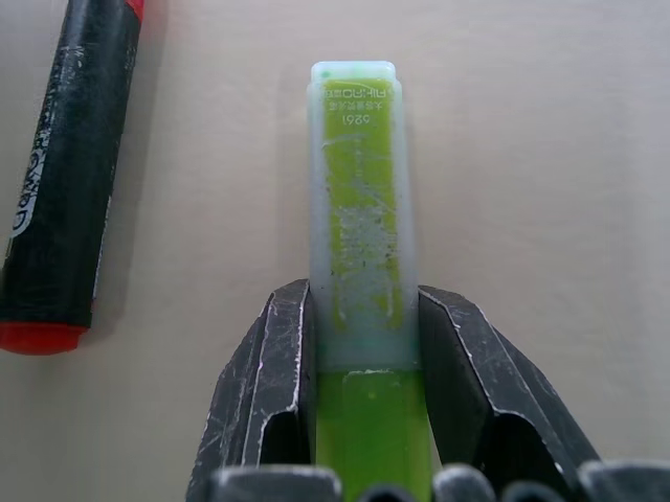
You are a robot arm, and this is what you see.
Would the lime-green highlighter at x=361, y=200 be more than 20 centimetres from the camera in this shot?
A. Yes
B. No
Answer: B.
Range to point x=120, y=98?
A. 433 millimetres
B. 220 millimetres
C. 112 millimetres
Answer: C.
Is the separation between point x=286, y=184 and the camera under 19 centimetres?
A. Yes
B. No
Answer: A.
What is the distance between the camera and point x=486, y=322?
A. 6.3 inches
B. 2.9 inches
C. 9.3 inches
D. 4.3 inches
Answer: B.
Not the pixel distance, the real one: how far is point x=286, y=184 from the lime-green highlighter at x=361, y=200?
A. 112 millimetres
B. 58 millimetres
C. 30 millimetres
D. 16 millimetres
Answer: C.
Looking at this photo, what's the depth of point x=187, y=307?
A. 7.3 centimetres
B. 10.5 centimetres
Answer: B.
